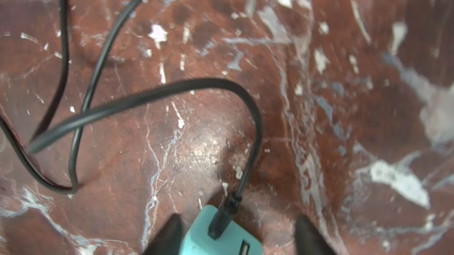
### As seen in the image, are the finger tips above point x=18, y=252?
yes

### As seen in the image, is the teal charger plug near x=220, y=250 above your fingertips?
no

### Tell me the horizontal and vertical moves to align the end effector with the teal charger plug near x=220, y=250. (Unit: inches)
left 0.3 / down 0.6

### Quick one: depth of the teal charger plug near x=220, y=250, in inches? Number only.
3.9

